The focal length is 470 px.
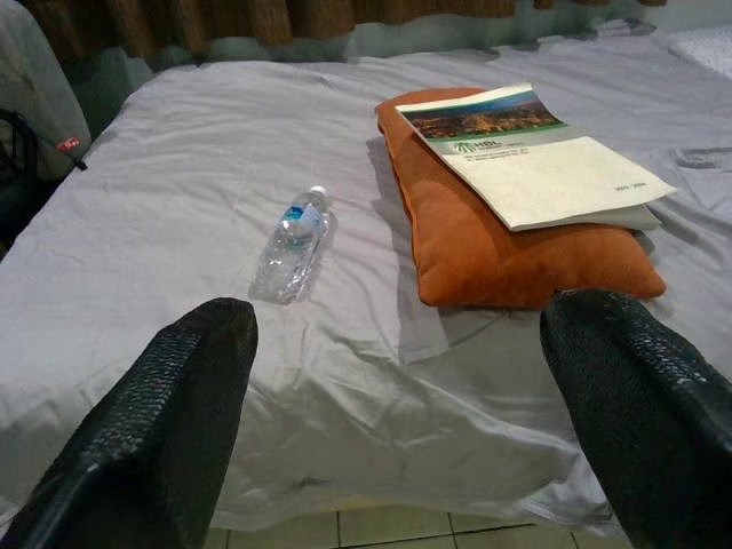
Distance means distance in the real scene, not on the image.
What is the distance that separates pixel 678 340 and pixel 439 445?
47.5 centimetres

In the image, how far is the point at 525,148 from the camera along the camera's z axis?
557 mm

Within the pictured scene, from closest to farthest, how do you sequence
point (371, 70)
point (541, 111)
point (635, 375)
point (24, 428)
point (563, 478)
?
point (635, 375), point (24, 428), point (563, 478), point (541, 111), point (371, 70)

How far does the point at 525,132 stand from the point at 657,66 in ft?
2.173

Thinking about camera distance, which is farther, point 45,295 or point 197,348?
point 45,295

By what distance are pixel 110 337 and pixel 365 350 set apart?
27.5 cm

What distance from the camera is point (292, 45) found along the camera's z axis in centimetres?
113.9

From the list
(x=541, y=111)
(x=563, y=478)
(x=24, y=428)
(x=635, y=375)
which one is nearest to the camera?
(x=635, y=375)

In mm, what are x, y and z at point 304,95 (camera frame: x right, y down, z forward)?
(-139, -383, 1002)

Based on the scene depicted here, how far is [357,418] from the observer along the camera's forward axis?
0.486 metres

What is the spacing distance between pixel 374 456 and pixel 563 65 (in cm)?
97.4

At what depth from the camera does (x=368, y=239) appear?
2.026 ft

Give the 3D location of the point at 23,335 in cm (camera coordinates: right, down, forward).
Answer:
(-38.1, 6.9, 51.1)

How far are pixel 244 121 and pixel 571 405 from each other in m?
0.940

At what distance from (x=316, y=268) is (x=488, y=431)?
27.4cm

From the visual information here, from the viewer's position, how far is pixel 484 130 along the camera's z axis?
589mm

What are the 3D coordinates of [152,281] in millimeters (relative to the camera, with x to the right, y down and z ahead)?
(-263, 11, 565)

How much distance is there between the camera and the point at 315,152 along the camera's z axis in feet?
2.668

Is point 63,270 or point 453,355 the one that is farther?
point 63,270

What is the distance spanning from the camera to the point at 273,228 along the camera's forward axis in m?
0.639

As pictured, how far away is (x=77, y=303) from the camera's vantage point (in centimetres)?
54.4

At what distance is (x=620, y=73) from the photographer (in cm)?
100.2

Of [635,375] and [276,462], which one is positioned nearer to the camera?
[635,375]
